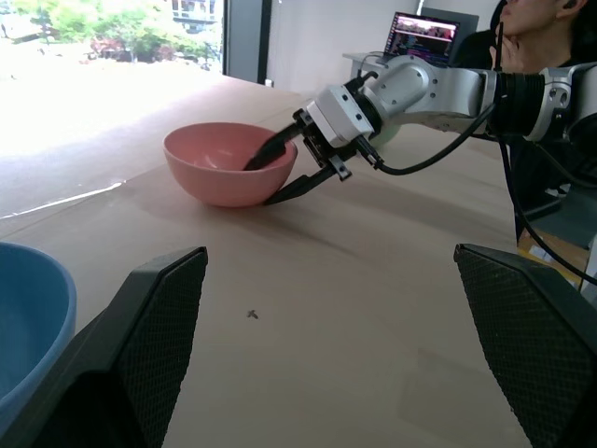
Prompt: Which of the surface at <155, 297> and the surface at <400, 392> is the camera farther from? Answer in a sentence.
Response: The farther one is the surface at <400, 392>.

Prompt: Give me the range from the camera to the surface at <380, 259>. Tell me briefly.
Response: Roughly 32.6 cm from the viewpoint.

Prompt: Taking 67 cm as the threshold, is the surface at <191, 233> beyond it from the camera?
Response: no

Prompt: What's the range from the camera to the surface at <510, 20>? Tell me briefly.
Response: Depth: 85.0 cm.

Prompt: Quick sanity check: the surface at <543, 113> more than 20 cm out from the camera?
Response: yes

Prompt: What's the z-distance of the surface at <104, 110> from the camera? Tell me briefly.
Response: Looks like 57.9 cm.

